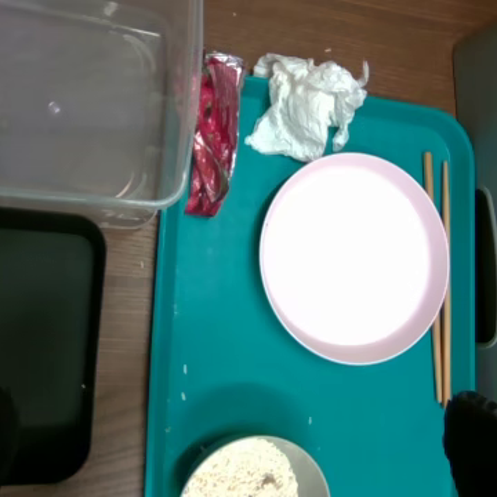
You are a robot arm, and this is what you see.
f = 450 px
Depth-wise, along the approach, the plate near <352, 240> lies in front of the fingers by 309 millimeters.
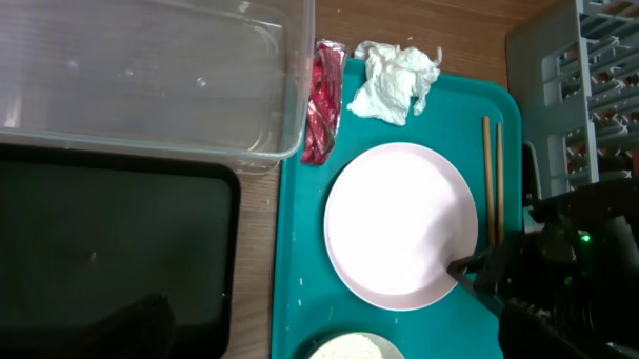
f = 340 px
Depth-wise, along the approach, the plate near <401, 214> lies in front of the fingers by 281 millimeters.
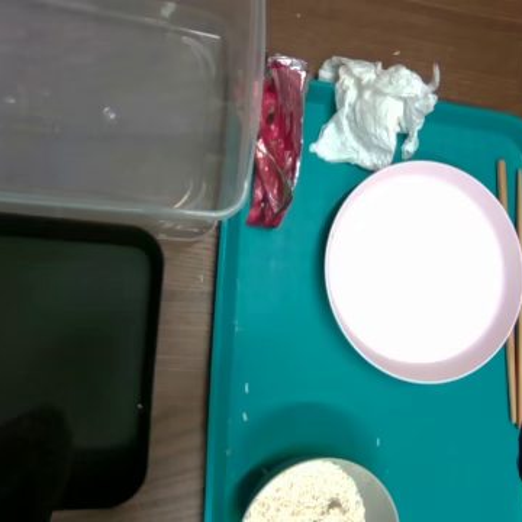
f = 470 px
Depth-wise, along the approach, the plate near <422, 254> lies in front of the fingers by 308 millimeters.
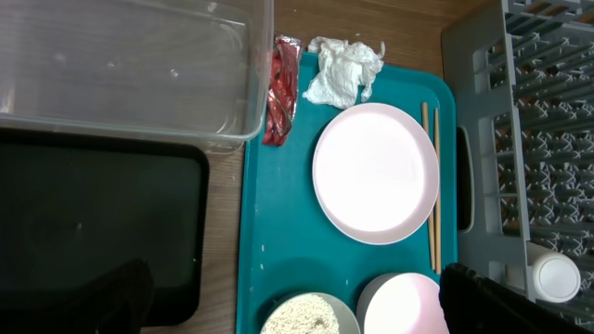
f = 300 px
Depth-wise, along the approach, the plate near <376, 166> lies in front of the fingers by 308 millimeters.
